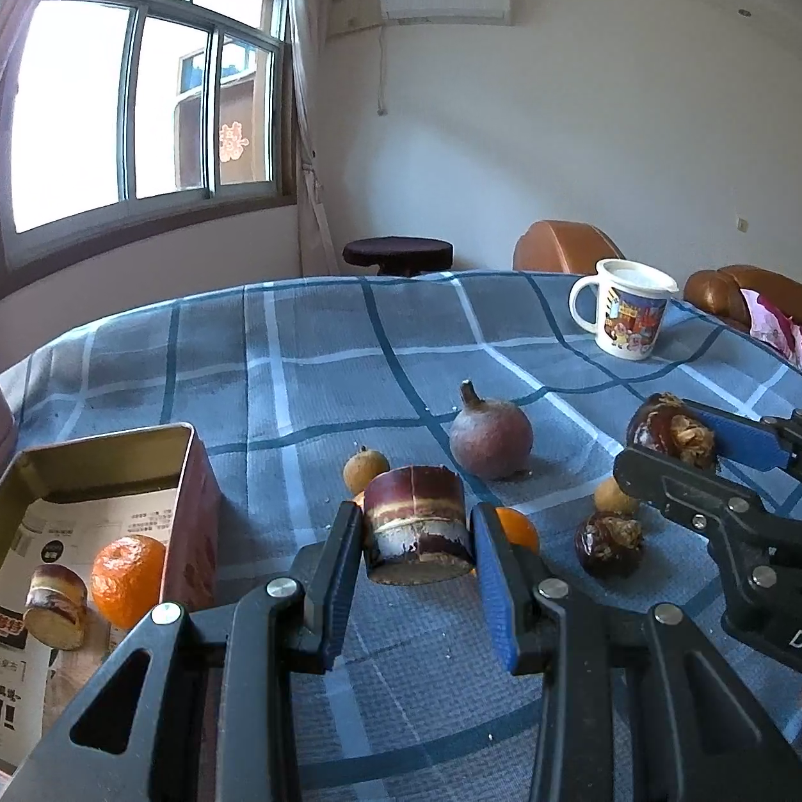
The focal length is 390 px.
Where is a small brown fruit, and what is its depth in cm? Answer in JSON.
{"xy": [364, 465], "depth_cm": 21.0}
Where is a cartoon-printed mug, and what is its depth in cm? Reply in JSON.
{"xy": [634, 292], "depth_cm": 34.7}
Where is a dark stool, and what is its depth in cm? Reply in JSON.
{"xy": [400, 254], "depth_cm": 194.0}
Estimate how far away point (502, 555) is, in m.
0.089
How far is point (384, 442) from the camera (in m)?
0.258
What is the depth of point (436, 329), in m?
0.395
